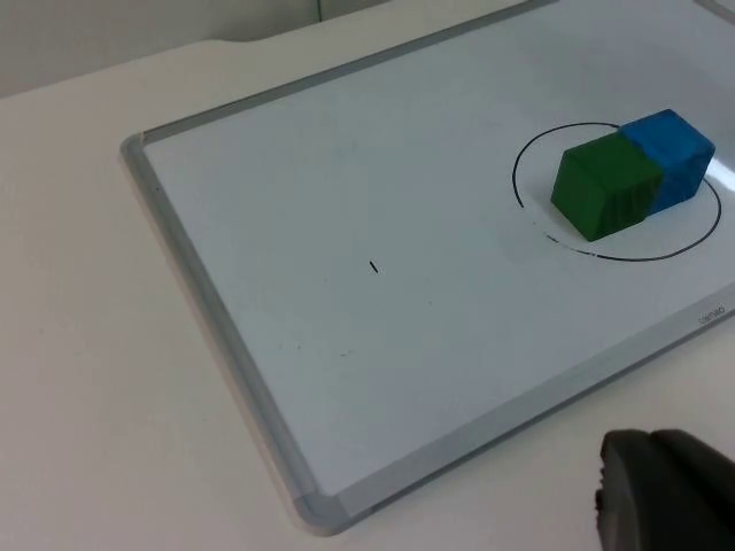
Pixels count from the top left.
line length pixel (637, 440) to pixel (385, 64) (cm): 61.3
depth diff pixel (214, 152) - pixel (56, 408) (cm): 15.7
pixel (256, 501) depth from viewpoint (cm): 40.0
